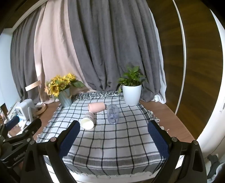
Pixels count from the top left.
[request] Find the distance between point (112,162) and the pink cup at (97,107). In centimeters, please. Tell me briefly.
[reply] The pink cup at (97,107) lies at a distance from point (112,162) of about 36.4 centimeters.
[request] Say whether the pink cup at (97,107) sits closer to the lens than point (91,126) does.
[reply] Nope
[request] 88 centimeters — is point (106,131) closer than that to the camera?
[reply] Yep
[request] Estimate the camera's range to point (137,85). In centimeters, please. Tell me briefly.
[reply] The z-distance from the camera to point (137,85) is 56.1 centimeters.
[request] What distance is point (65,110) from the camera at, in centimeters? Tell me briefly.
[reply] The camera sees point (65,110) at a depth of 62.9 centimeters.
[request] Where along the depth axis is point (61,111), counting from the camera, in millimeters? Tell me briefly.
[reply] The estimated depth of point (61,111) from the camera is 621 millimeters.
